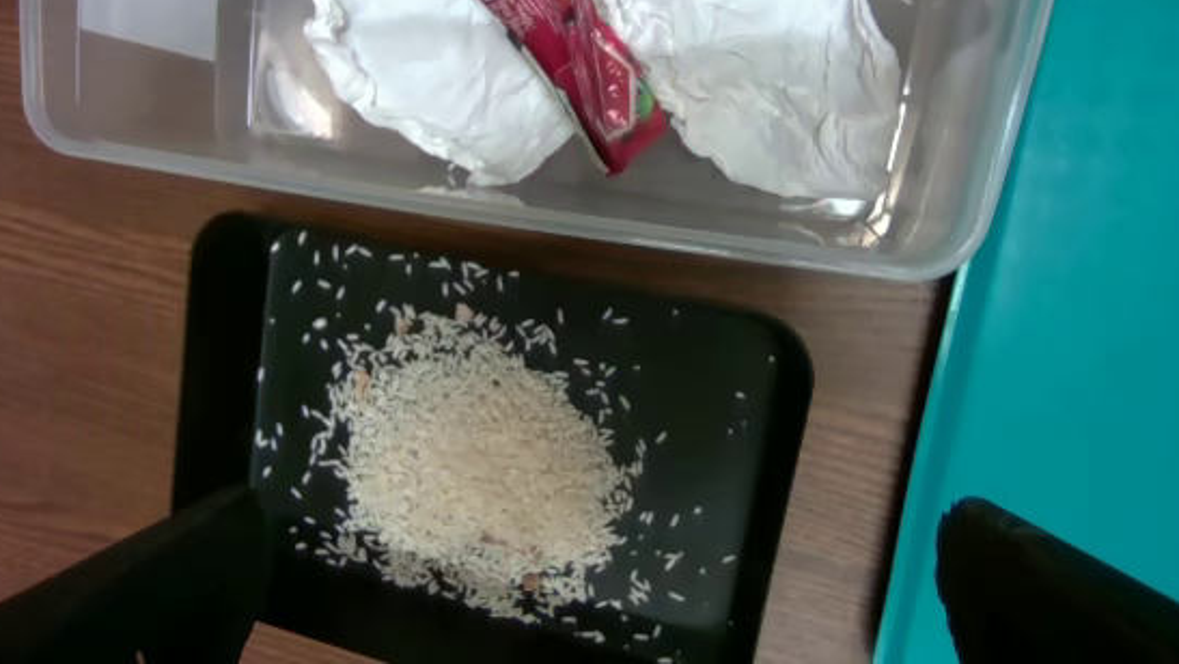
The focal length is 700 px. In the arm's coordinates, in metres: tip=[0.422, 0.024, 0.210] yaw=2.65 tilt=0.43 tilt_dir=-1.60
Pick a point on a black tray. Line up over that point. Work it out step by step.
Black tray: pixel (708, 352)
Going straight down, the gripper lands at: (703, 320)
Gap right in the picture ≈ 0.003 m
Gap up in the picture ≈ -0.013 m
Picture right, in the arm's axes = (cos(yaw), sin(yaw)) = (cos(2.65), sin(2.65)) = (-0.882, 0.472)
Picture up, in the arm's axes = (-sin(yaw), cos(yaw)) = (-0.472, -0.882)
Move = gap right × picture right + gap up × picture up = 0.003 × (-0.882, 0.472) + (-0.013) × (-0.472, -0.882) = (0.003, 0.013) m
Goal = tip + move = (0.422, 0.024) + (0.003, 0.013) = (0.425, 0.037) m
Length of the move = √(0.003² + 0.013²) = 0.013 m
Already lined up (within 0.02 m)? 0.013 < 0.02, so yes
